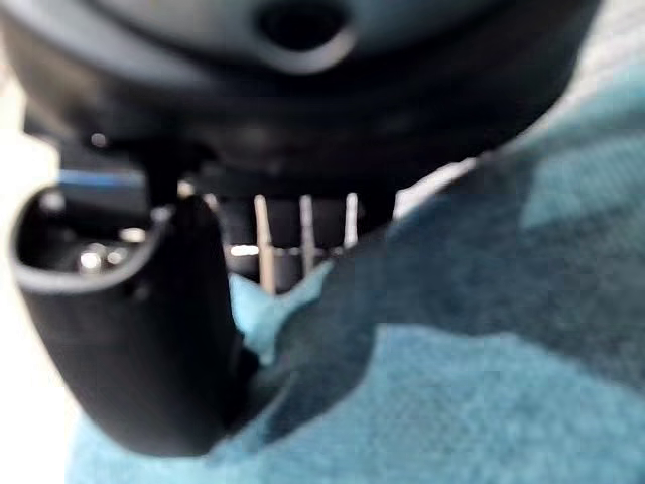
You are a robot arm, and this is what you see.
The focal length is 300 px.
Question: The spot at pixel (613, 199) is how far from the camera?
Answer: Approx. 8.5 cm.

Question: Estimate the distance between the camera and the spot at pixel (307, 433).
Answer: Approx. 8.8 cm.

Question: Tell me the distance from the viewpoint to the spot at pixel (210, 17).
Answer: Approx. 4.0 cm.

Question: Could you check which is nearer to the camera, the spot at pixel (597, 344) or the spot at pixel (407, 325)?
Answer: The spot at pixel (597, 344).

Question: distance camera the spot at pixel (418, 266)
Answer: Approx. 10.1 cm.

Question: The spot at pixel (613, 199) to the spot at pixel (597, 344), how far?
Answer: Approx. 4.4 cm.

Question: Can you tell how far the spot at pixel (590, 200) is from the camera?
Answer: Approx. 8.8 cm.

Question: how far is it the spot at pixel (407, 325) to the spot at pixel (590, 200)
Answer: Approx. 6.4 cm.

